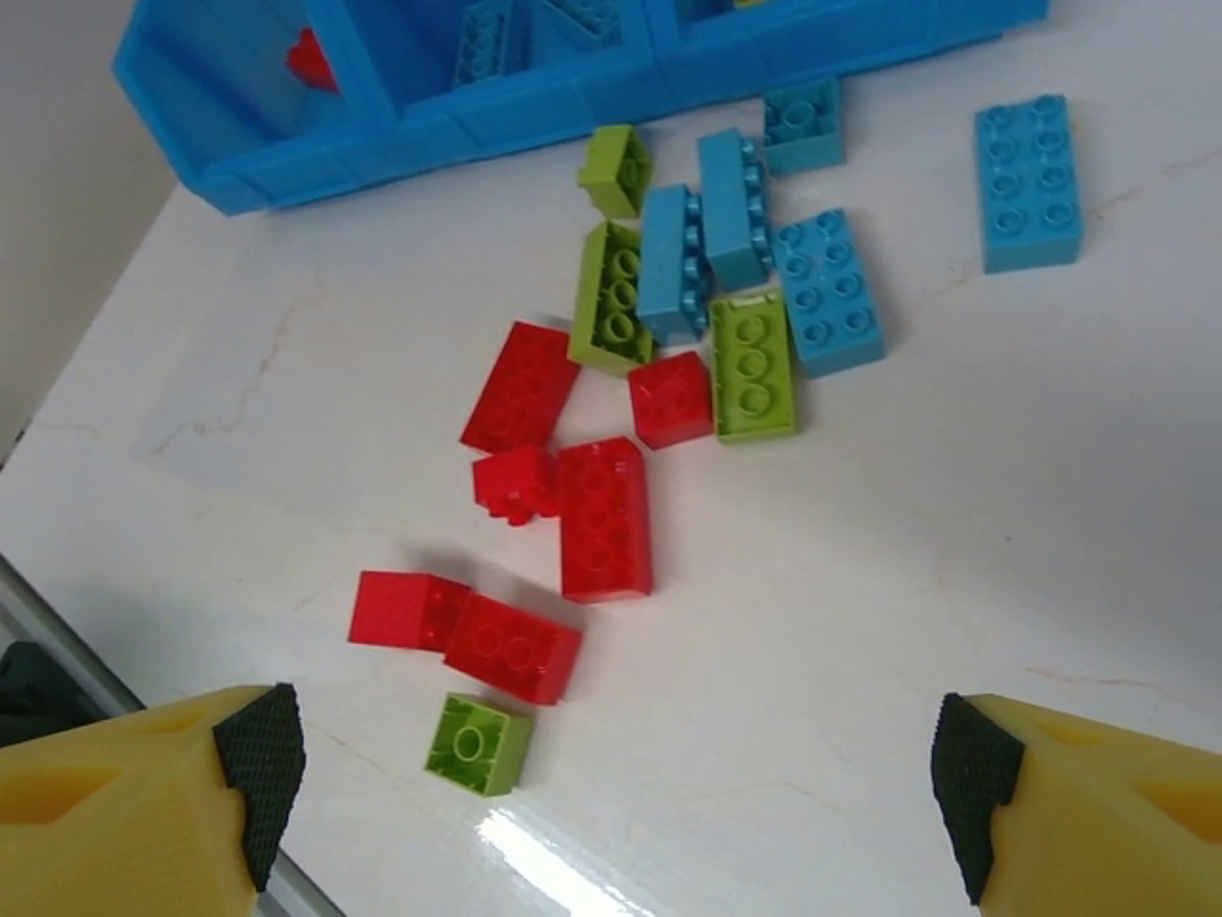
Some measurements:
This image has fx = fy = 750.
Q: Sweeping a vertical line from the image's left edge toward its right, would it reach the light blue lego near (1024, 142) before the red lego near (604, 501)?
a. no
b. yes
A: a
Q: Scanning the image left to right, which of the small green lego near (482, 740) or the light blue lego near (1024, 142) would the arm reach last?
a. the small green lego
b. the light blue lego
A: b
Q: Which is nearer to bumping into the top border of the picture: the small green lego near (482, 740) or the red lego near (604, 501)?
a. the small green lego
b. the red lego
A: b
